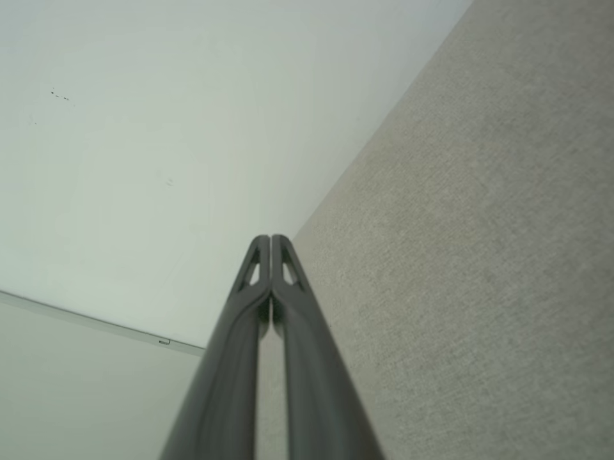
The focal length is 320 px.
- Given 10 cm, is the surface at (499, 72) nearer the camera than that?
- no
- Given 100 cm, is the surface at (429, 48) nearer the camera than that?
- yes
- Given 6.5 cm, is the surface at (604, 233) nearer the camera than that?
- no
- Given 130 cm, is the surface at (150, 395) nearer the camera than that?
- yes
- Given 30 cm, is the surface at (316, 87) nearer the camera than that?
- no
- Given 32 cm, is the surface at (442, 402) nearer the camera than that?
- yes
